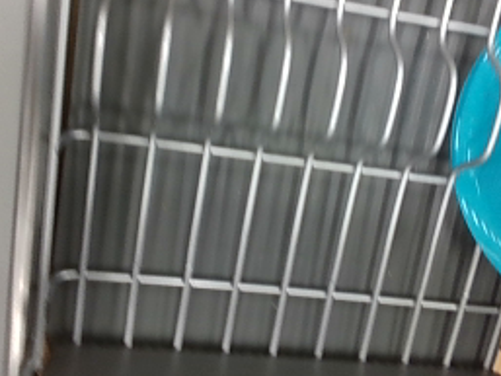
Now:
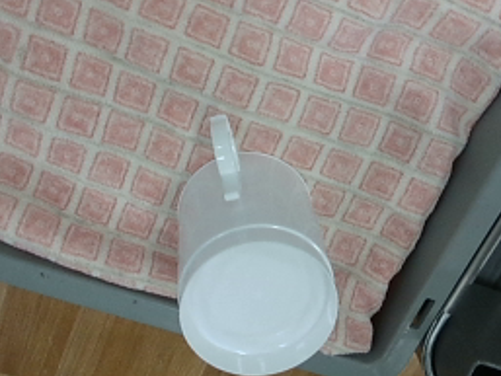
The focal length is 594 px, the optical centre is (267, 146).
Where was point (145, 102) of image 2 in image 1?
out of view
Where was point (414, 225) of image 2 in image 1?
out of view
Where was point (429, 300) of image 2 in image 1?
out of view
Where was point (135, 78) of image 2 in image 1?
out of view
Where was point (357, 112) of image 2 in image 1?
out of view
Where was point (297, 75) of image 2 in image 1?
out of view
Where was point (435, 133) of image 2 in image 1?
out of view
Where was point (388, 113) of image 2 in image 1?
out of view
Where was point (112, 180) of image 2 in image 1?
out of view
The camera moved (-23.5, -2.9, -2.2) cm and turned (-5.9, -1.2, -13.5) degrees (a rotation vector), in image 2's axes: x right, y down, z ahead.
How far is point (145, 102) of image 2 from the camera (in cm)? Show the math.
Same point in image 1: out of view, so can't triangulate
Depth by eye ≈ 29.3 cm
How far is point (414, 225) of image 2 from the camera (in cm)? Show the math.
Same point in image 1: out of view, so can't triangulate
Depth by eye ≈ 31.8 cm
